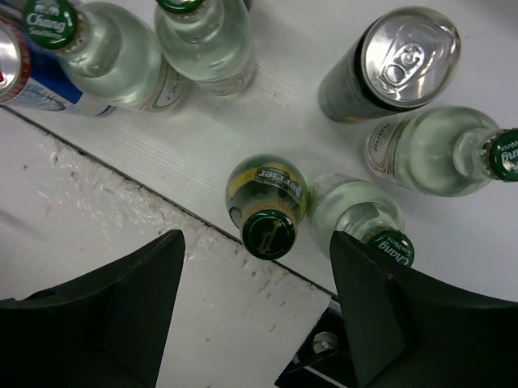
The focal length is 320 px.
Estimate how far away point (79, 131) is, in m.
0.326
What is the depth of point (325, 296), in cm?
34.7
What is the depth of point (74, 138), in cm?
32.7
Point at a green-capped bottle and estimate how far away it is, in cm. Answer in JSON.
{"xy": [108, 52], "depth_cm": 18.2}
